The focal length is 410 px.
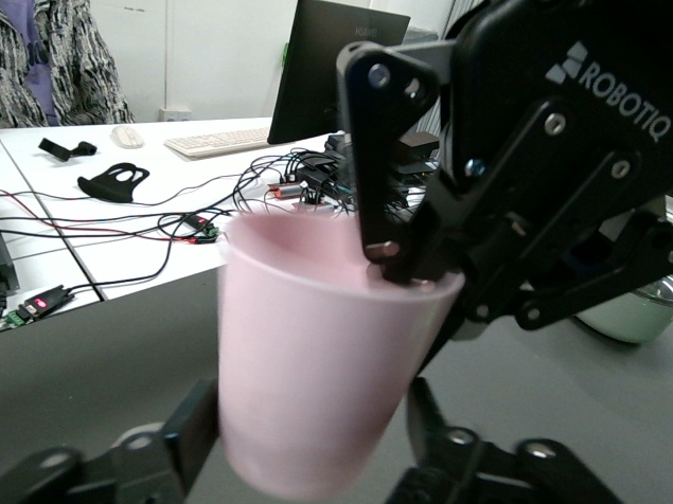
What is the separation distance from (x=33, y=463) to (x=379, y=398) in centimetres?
9.1

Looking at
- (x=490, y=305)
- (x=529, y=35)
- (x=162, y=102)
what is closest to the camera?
(x=529, y=35)

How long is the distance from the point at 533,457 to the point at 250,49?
2731 mm

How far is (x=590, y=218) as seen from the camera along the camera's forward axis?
116 millimetres

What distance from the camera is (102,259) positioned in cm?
73.7

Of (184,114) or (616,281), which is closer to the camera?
(616,281)

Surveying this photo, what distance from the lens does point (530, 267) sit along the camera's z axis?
0.403 ft

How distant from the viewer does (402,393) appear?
0.13 metres

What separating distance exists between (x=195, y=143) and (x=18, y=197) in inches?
18.30

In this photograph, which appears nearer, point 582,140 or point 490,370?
point 582,140

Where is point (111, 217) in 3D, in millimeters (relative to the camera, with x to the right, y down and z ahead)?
(-459, -70, 839)

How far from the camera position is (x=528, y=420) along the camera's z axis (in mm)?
668

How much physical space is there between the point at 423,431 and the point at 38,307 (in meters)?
0.68

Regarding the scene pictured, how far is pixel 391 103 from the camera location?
0.10m

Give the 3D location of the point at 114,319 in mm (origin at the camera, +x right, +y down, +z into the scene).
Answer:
(-343, 104, 633)

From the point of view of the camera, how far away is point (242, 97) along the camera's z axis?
2584 millimetres

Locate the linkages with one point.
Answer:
(158,448)

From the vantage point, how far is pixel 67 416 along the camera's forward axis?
50.0cm
